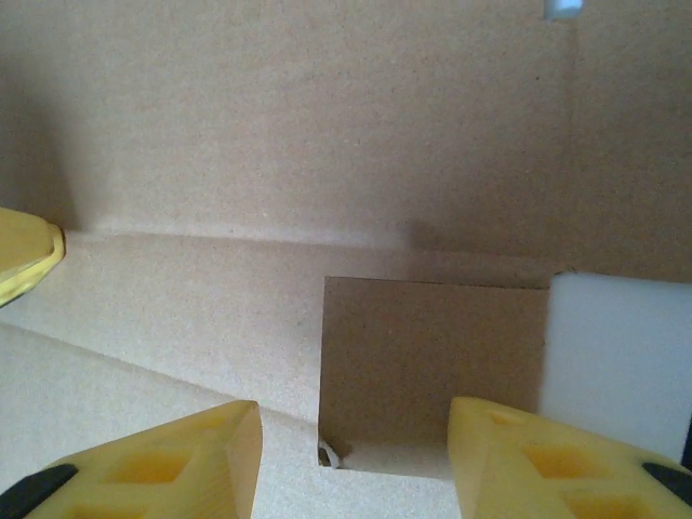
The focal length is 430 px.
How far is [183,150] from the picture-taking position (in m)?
0.144

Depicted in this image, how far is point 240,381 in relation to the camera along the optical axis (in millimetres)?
137

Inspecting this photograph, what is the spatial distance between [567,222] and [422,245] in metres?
0.032

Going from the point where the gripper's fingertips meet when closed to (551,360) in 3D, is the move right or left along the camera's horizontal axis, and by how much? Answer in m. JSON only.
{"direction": "right", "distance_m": 0.042}

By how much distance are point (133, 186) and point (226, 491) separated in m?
0.126

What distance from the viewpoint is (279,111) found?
124mm

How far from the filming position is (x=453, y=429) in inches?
3.56

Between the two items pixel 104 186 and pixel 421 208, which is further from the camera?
pixel 104 186

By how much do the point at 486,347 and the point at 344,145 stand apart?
0.062 meters

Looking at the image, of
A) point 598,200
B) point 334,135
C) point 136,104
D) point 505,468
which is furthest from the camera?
point 136,104

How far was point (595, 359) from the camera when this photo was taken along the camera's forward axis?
87mm

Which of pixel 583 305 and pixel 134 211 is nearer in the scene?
pixel 583 305

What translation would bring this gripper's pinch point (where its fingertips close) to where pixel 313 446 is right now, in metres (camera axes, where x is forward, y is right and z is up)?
(0.031, -0.012, -0.018)

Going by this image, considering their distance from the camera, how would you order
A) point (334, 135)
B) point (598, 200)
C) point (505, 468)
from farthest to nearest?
point (334, 135) > point (598, 200) > point (505, 468)

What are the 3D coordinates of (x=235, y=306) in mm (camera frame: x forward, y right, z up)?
(136, -35, -14)

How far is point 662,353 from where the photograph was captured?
82 mm

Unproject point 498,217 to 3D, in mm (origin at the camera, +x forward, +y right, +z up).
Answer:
(95, 34, 10)

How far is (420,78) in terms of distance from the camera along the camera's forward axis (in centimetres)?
10.2

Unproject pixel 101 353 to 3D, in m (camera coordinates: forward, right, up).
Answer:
(0.176, -0.101, -0.037)

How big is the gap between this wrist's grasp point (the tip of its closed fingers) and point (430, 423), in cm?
1.7

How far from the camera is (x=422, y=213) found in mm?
104

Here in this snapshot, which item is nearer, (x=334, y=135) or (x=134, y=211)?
(x=334, y=135)

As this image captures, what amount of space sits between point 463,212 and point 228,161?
76 mm

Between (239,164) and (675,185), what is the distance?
11.0 cm

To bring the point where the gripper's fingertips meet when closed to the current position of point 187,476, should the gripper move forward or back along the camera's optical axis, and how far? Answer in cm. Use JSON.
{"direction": "back", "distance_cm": 3.1}

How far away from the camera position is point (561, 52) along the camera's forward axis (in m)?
0.087
